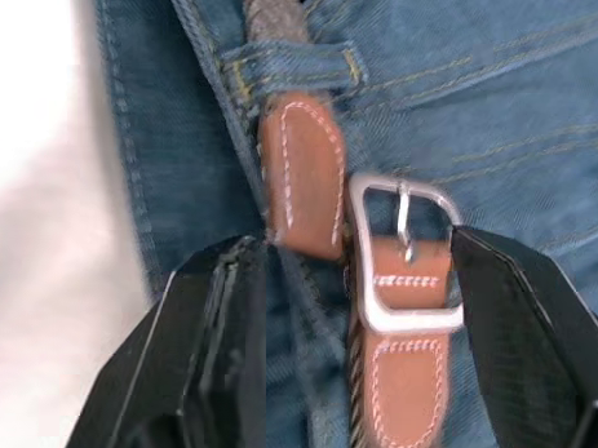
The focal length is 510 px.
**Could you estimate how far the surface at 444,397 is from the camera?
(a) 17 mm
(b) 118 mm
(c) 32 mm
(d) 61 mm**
b

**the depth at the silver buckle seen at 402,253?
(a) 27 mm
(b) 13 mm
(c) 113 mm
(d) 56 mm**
c

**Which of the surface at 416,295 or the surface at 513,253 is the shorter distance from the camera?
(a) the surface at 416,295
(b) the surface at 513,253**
b

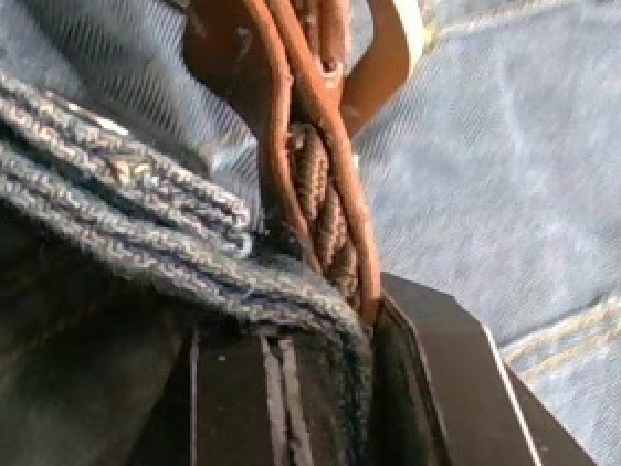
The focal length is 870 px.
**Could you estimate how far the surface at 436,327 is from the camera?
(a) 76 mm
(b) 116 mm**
a

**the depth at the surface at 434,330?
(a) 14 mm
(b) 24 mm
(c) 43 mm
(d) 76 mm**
d

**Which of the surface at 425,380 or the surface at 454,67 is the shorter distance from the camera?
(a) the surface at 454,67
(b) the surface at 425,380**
b

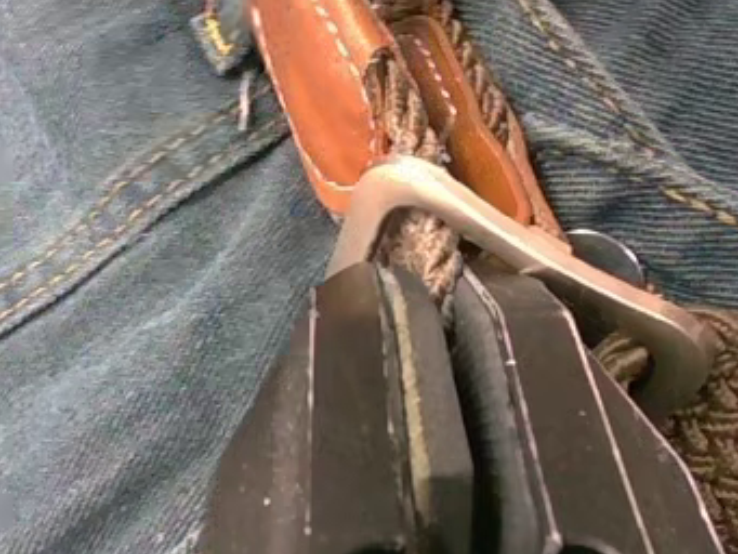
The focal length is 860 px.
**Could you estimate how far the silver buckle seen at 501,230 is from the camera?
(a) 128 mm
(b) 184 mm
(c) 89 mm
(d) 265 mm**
c

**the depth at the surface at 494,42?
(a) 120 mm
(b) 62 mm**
a

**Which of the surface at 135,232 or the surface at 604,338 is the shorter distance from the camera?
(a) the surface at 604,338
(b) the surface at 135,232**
a

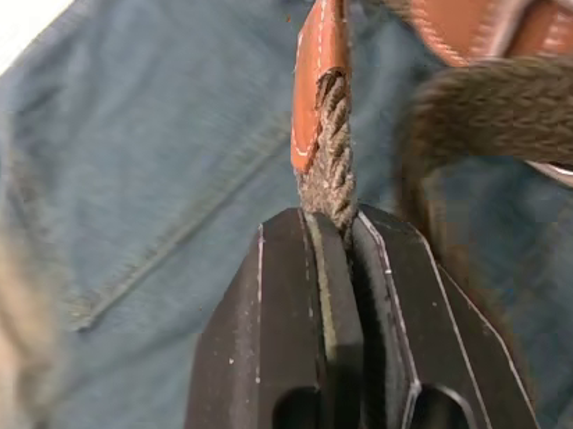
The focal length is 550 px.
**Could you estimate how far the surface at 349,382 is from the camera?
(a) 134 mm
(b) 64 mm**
b

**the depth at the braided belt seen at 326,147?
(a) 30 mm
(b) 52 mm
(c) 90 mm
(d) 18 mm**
c

